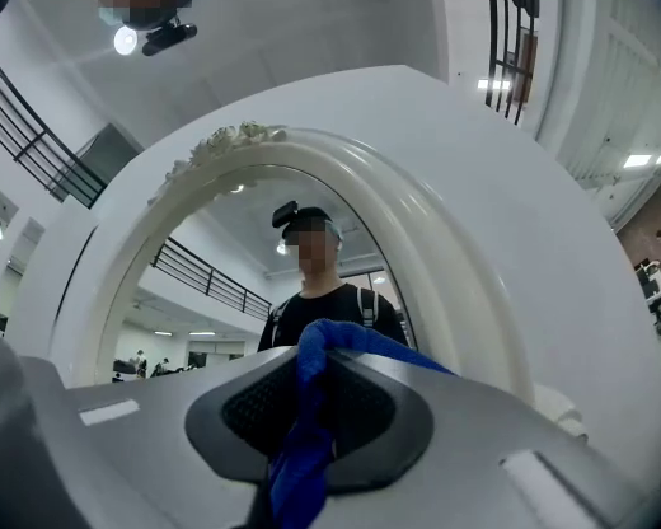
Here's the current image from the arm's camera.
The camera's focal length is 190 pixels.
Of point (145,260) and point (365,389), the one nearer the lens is point (365,389).
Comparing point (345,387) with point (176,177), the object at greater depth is point (176,177).
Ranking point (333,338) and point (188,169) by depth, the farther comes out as point (188,169).
